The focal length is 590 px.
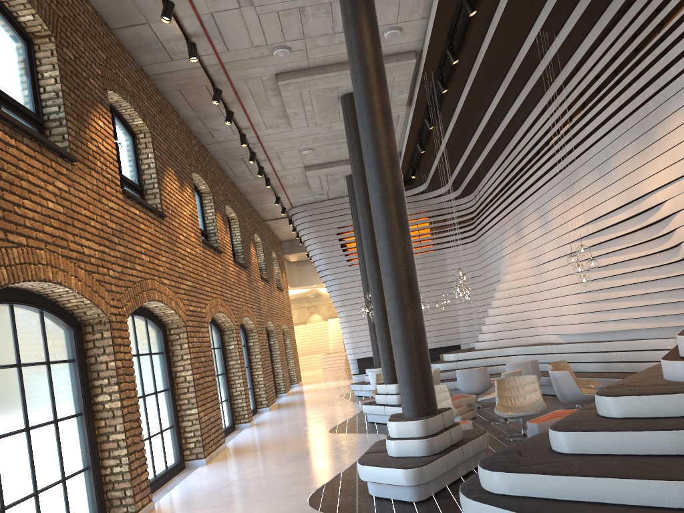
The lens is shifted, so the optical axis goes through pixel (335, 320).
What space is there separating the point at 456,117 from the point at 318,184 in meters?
5.34

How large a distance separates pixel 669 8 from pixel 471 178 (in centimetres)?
950

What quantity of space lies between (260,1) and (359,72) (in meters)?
2.22

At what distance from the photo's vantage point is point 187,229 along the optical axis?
1024 centimetres

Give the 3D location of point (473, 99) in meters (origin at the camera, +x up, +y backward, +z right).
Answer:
(4.21, -11.22, 2.63)

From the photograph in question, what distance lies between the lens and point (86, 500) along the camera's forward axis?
605 centimetres

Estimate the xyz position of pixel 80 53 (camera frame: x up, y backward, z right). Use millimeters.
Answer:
(3023, -6682, -2890)

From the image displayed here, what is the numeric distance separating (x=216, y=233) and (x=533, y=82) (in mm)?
6851

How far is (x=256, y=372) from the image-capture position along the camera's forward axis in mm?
15830

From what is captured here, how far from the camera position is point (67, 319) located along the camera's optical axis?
611 cm

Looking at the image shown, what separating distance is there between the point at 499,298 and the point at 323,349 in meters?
24.6

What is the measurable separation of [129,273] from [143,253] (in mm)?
695

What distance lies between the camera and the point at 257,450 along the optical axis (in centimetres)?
979

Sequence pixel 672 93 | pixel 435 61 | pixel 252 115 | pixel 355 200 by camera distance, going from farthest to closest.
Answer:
pixel 355 200
pixel 252 115
pixel 435 61
pixel 672 93

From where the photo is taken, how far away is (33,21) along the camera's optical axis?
5876 millimetres

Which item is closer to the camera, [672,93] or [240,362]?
[672,93]

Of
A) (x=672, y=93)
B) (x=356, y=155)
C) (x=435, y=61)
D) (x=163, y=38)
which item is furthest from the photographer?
(x=356, y=155)

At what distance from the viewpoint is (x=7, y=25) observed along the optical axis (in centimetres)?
572

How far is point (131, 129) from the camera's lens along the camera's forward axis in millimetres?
8797

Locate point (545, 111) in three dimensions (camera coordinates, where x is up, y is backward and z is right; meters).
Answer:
(3.86, -10.92, 3.90)

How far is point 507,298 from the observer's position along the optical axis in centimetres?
1371

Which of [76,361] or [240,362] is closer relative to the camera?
[76,361]

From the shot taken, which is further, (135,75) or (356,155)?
(356,155)
